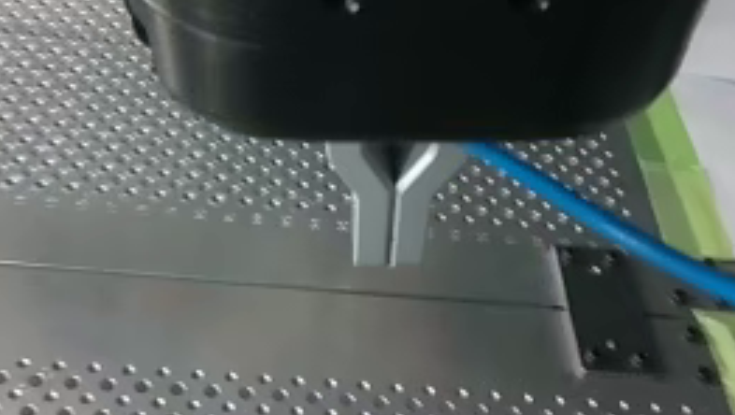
I want to know how far the spot at (x=133, y=54) is from the camera. In mm, please. Number only.
678
I want to know how far the spot at (x=172, y=242) is from the camera. In mm, please. Number only.
562
I want to know how far the spot at (x=96, y=239) is from the camera. In mm, please. Number only.
555
I want to know how far the spot at (x=281, y=340) is from the camera. In mm, please. Number only.
527
I want to know how far the spot at (x=669, y=399) is from the camera. In mm, please. Number only.
543
I want to know how far the spot at (x=211, y=214) is from the camera. In mm, please. Number only.
583
Find the distance between the spot at (x=7, y=175) and the camera. In mm, please. Number only.
578
what is distance between the spot at (x=669, y=399) and the spot at (x=172, y=242)
In mm, please. Number only.
332
